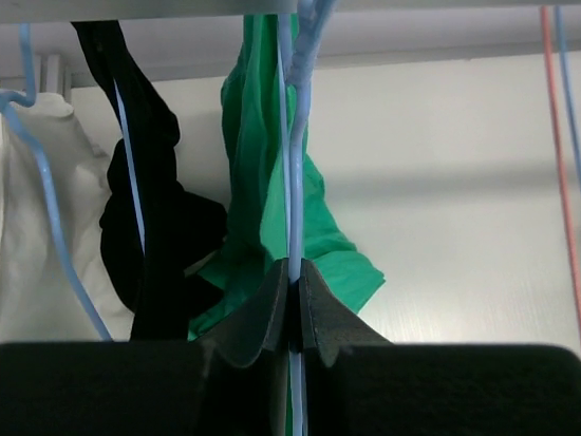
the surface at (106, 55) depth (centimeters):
27.7
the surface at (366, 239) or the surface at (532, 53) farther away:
surface at (532, 53)
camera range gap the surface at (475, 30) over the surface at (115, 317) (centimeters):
12.6
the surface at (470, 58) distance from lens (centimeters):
65.9
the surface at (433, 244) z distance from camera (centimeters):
57.6
